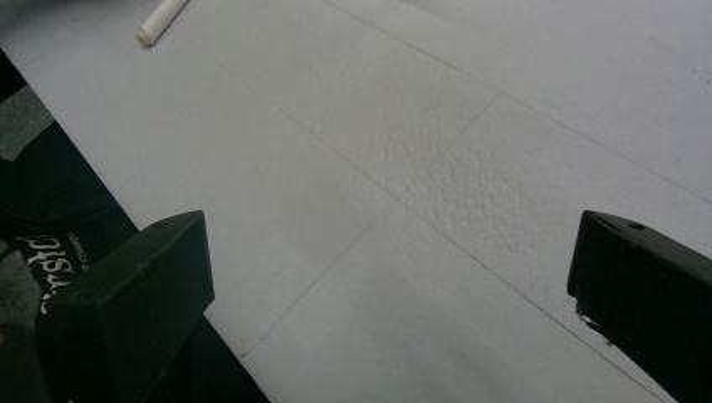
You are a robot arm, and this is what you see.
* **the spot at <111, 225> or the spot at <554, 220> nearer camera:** the spot at <554, 220>
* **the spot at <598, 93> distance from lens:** 20.6 cm
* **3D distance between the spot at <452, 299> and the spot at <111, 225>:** 22.9 cm
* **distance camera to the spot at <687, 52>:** 21.0 cm
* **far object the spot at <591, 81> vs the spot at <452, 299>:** the spot at <591, 81>
